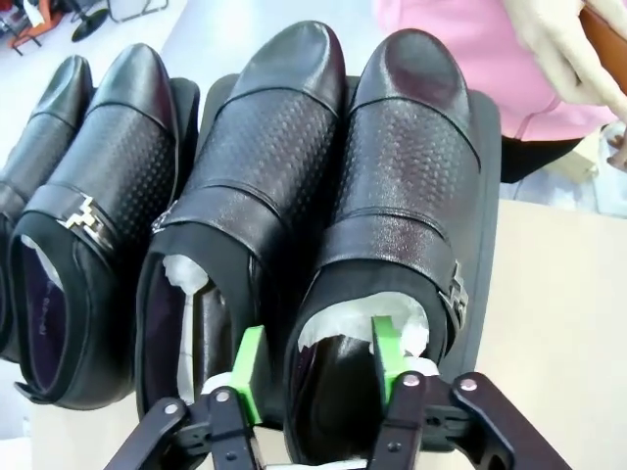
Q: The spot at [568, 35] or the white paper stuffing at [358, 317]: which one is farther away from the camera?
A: It would be the spot at [568, 35].
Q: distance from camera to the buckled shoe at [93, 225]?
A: Maybe 6.9 in.
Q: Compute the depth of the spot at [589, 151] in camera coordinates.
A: About 39.1 in from the camera.
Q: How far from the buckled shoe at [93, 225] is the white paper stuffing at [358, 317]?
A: Best guess: 6.0 in.
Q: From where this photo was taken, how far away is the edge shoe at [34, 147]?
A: The depth is 8.5 in.
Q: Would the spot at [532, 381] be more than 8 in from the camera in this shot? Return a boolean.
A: True
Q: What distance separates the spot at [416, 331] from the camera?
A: Its depth is about 4.9 in.
